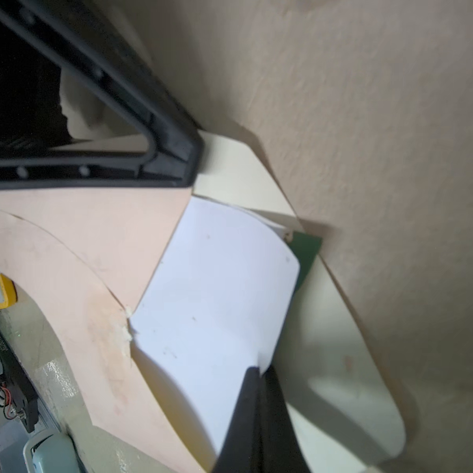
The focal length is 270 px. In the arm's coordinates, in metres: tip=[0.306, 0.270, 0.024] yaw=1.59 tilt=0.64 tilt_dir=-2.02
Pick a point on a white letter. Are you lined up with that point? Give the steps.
White letter: at (213, 295)
Going straight down, the gripper lands at: (264, 376)
Gap right in the picture: about -0.017 m
Gap up in the picture: about 0.028 m
Picture right, in the arm's axes = (cos(yaw), sin(yaw)) = (cos(1.59), sin(1.59)) = (-0.019, 1.000)
Picture up, in the arm's axes = (-sin(yaw), cos(yaw)) = (-1.000, -0.019)
Move = gap right * picture right + gap up * picture up = -0.017 * (-0.019, 1.000) + 0.028 * (-1.000, -0.019) = (-0.028, -0.018) m
Goal = tip + move = (0.306, 0.270) + (-0.028, -0.018) = (0.278, 0.252) m
Distance to move = sqrt((-0.028)^2 + (-0.018)^2) = 0.033 m
Lined up (within 0.02 m)? 0.033 >= 0.02, so no
